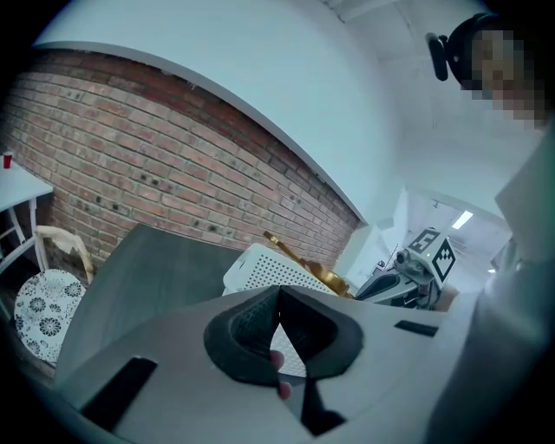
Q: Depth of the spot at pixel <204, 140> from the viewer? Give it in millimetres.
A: Approximately 495 mm.
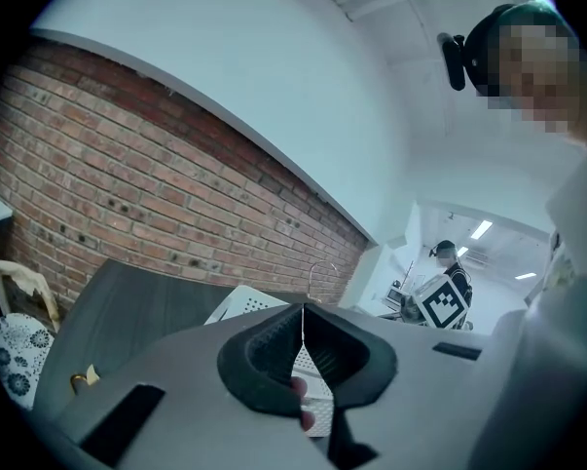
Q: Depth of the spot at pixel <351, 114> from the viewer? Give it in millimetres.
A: Approximately 700 mm.
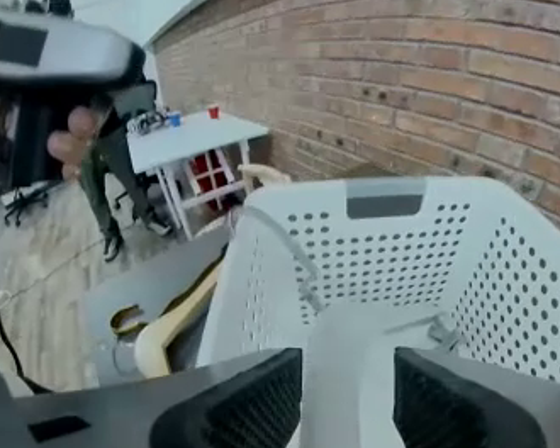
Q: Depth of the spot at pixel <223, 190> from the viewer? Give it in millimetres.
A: Approximately 1252 mm.
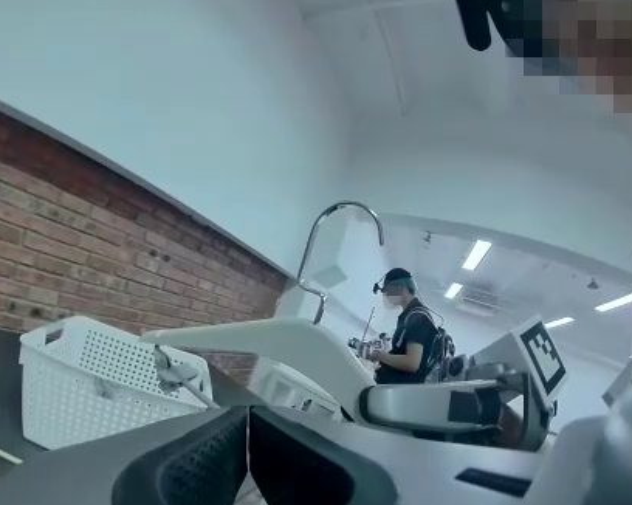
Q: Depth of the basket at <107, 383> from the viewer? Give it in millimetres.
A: Approximately 221 mm.
